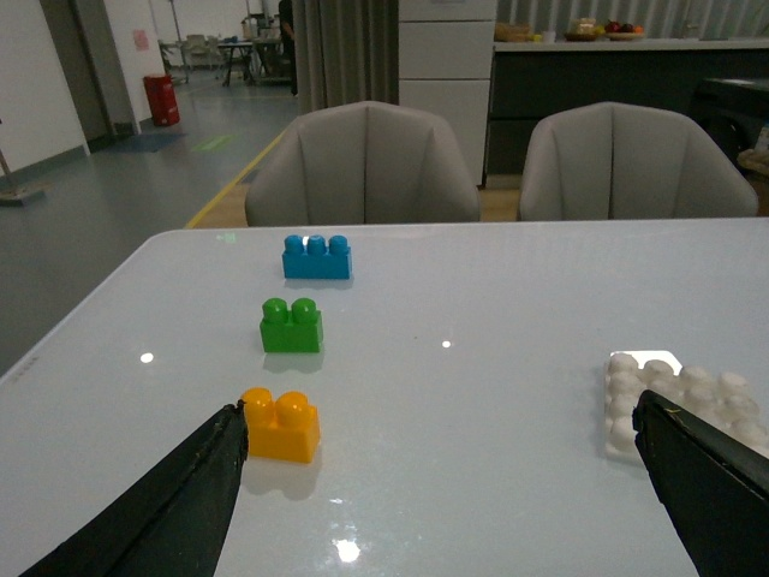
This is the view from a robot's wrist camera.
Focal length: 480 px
<question>In this picture, how far from the camera is the yellow block at pixel (x=280, y=424)? Use cm.</question>
<answer>39.4</answer>
<question>What's the sideways correction so the jaws line up with the yellow block at pixel (x=280, y=424)? Use cm. Positive means right.</question>
<answer>-9.4</answer>
